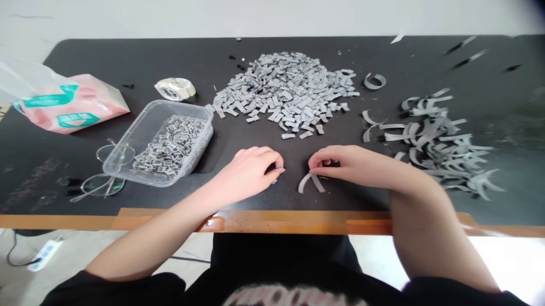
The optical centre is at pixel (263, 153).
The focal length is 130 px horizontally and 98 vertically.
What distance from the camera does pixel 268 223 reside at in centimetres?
22.1

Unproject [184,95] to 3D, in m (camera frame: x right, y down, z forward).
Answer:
(-0.162, -0.157, 0.273)

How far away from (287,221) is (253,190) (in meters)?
0.113

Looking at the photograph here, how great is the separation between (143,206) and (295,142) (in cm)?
32.1

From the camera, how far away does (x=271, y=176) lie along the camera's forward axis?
0.200m

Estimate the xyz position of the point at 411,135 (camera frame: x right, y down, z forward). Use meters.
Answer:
(0.292, -0.046, 0.263)

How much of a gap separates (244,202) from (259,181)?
0.090 m

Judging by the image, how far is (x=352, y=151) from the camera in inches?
6.85

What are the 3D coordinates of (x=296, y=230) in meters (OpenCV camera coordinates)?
(0.054, 0.168, 0.216)

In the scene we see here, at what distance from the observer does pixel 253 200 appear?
0.235 meters

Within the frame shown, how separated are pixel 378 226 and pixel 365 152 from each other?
0.181 meters

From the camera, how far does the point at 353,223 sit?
0.220 meters

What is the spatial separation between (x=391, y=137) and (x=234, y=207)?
1.105 ft

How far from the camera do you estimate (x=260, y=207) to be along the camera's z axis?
0.767 ft

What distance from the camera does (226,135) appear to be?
0.269 meters

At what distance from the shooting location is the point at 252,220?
8.78 inches

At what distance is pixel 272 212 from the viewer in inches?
8.88
